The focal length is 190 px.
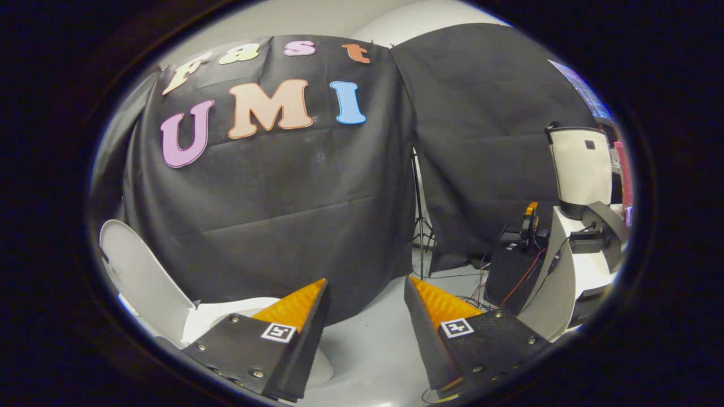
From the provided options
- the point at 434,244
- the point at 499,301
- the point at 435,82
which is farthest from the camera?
the point at 434,244

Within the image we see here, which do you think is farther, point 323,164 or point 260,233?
point 323,164

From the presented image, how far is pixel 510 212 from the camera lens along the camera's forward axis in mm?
764

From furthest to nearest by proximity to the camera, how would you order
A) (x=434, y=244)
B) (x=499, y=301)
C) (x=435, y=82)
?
(x=434, y=244)
(x=435, y=82)
(x=499, y=301)

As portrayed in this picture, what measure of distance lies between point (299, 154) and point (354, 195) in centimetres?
33.2

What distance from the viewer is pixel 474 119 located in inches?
29.52

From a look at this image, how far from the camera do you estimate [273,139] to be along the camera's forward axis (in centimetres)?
65.8

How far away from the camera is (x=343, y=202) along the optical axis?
83.5cm

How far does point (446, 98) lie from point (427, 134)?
11.60 inches

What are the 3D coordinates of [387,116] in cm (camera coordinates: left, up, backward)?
(-11.7, 59.0, -88.7)

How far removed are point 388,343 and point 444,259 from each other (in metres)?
0.787

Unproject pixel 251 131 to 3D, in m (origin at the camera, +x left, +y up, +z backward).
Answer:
(0.477, 0.379, -0.595)

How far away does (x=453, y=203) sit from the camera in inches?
40.64

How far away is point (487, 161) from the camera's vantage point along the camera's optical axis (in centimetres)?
78.4

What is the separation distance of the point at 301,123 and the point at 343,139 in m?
0.219

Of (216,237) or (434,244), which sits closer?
(216,237)

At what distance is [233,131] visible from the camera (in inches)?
21.70

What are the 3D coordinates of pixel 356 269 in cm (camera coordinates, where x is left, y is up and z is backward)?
(5.2, -34.3, -89.5)

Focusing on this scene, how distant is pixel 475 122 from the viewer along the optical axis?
75.4 cm

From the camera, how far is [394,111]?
0.911 m

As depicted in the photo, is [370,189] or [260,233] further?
[370,189]

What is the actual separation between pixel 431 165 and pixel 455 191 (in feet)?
0.744

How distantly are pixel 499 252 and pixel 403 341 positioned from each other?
2.028 feet
